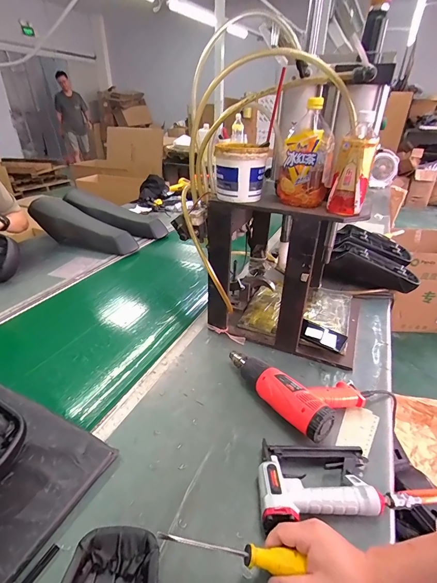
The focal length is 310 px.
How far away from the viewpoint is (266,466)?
0.52 meters

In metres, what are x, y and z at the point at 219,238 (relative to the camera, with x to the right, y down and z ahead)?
(0.003, -0.131, 0.770)

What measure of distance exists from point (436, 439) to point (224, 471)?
1320 mm

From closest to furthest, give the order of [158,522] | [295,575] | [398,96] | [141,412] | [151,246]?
[295,575] < [158,522] < [141,412] < [151,246] < [398,96]

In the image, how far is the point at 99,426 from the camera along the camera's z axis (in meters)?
0.63

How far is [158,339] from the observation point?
900 mm

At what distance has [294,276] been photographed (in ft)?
2.39

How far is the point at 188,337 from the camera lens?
2.904 feet

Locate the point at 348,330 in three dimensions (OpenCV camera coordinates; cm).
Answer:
(36.6, 10.8, 88.4)

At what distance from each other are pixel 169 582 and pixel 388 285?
1.05m

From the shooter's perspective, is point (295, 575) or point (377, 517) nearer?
point (295, 575)

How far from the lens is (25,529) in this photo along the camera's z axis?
18.01 inches

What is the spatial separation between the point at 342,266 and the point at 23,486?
3.516 ft

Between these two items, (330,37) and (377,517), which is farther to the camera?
(330,37)

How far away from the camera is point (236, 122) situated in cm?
188.3

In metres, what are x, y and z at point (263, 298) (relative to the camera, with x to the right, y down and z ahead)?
(0.142, 0.022, 0.999)

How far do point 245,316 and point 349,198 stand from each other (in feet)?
1.46

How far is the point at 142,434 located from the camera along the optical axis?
2.024 feet

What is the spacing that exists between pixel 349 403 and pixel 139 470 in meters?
0.44

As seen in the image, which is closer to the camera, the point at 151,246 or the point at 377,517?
the point at 377,517

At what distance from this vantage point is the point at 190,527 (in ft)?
1.58

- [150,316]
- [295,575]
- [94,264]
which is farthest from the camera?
[94,264]

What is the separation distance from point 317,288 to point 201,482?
0.76 m
